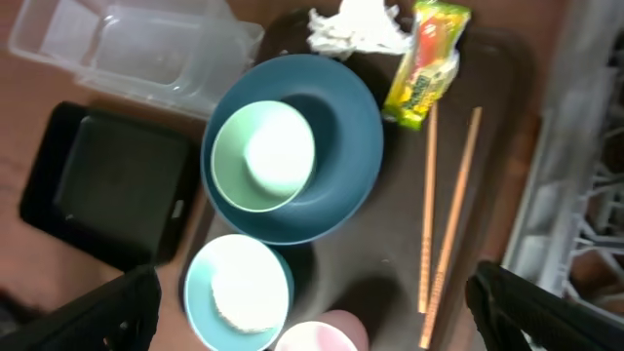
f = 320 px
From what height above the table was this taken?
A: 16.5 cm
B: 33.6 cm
B: 33.6 cm
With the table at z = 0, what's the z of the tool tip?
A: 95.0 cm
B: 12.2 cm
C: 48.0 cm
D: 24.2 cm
D: 24.2 cm
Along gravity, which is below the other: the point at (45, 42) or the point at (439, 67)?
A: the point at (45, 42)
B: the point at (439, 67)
B: the point at (439, 67)
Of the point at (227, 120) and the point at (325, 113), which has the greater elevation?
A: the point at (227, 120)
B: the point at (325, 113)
A: the point at (227, 120)
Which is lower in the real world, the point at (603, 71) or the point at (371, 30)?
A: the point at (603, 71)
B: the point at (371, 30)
B: the point at (371, 30)
